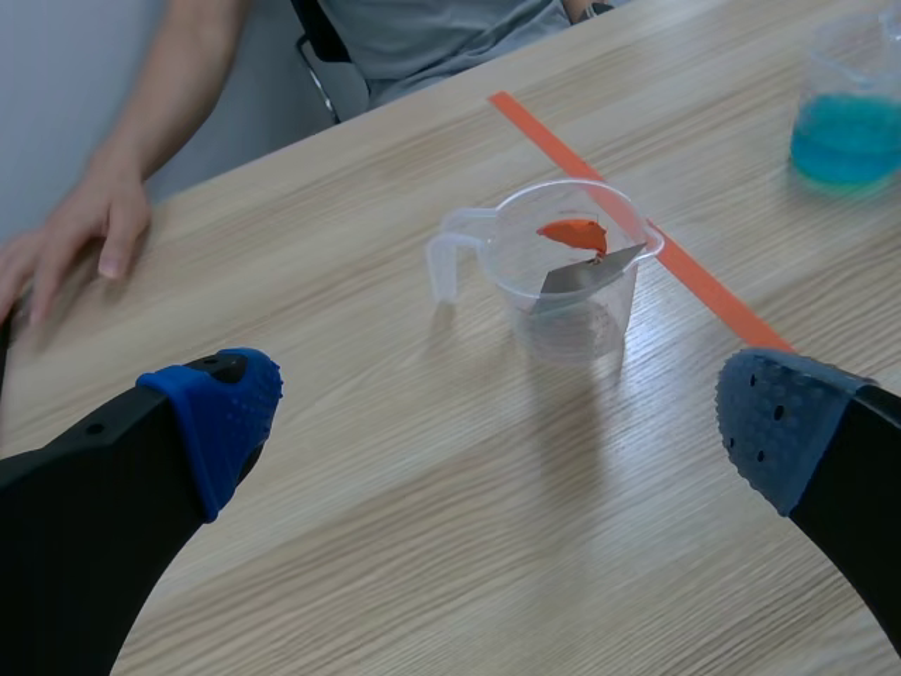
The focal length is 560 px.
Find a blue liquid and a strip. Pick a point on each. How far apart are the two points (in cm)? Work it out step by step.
Blue liquid: at (846, 141), depth ≈ 37.8 cm
Strip: at (724, 303), depth ≈ 36.6 cm
Gap across the image ≈ 14.6 cm
Depth gap = 37.8 - 36.6 = 1.2 cm
Distance = sqrt(gap across the image^2 + depth gap^2) = sqrt(14.6^2 + 1.2^2) = 14.6 cm
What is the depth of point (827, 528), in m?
0.08
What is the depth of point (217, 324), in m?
0.44
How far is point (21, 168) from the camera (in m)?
0.60
